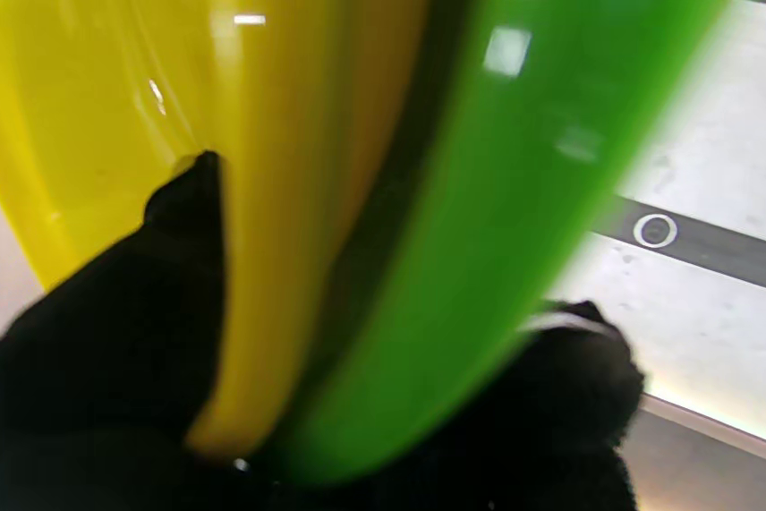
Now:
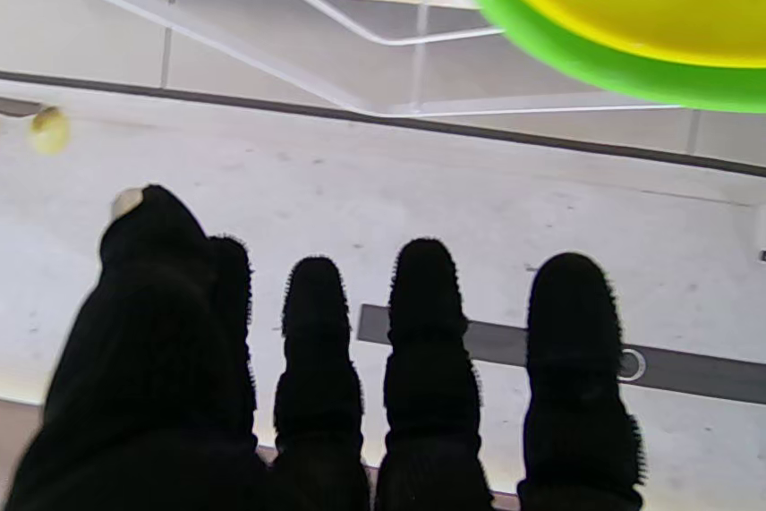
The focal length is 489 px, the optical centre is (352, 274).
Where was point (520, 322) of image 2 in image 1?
[757, 231]
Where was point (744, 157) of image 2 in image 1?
out of view
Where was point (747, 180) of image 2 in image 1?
out of view
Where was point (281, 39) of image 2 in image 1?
out of view
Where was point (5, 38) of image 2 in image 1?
out of view
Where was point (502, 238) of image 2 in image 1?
out of view
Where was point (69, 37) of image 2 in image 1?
out of view
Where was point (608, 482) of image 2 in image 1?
on the gripper
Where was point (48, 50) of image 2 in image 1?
out of view
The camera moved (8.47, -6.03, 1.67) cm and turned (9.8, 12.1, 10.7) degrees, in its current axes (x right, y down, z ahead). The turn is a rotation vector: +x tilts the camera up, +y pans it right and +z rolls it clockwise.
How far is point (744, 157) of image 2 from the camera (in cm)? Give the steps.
In image 1: out of view, so can't triangulate
Depth by eye ~ 41.6 cm
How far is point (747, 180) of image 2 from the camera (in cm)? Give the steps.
In image 1: out of view, so can't triangulate
Depth by eye ~ 42.3 cm
